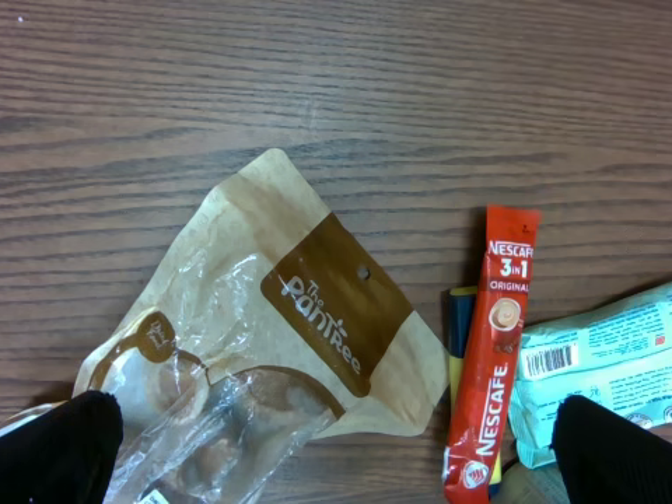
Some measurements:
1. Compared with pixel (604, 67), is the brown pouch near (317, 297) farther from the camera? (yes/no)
No
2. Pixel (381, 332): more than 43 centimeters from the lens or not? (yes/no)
No
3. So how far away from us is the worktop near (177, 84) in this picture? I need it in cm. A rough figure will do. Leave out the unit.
22
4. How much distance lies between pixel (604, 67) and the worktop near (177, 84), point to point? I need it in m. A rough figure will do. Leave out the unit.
0.22
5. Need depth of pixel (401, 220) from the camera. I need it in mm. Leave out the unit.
239
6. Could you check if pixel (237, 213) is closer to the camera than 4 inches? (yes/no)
No
